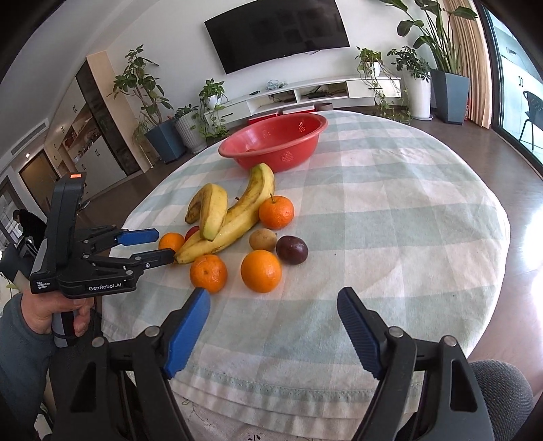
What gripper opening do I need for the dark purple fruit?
about 0.030 m
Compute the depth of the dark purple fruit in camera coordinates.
about 0.180 m
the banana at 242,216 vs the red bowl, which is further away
the red bowl
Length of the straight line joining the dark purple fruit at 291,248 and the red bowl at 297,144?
about 0.165 m
